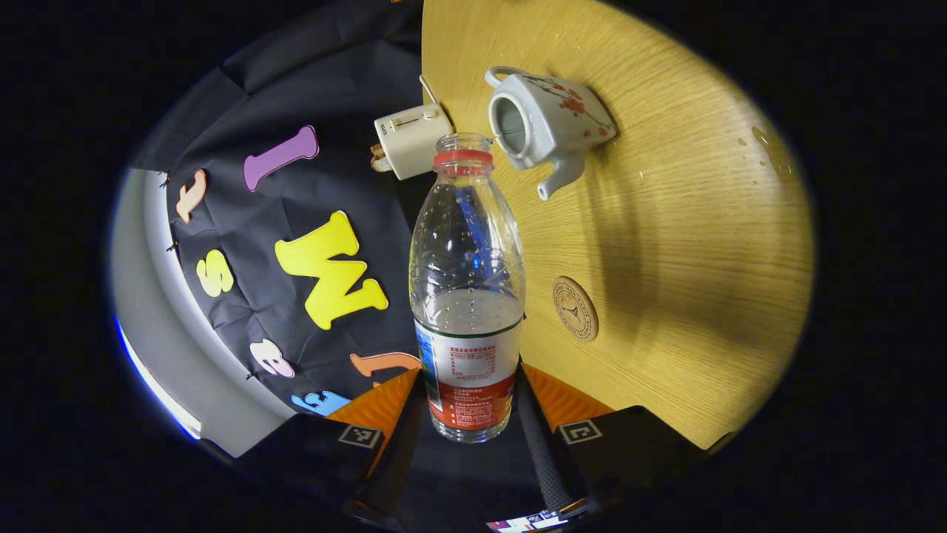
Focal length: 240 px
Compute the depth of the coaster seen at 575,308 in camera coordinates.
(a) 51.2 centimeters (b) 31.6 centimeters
b
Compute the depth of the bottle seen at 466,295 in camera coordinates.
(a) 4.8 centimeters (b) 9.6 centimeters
b
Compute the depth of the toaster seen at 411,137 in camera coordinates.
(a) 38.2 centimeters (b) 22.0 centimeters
a
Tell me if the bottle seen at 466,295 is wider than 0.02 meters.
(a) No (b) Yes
b
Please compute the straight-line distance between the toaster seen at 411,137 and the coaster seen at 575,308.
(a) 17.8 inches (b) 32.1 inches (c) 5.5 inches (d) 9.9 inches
a
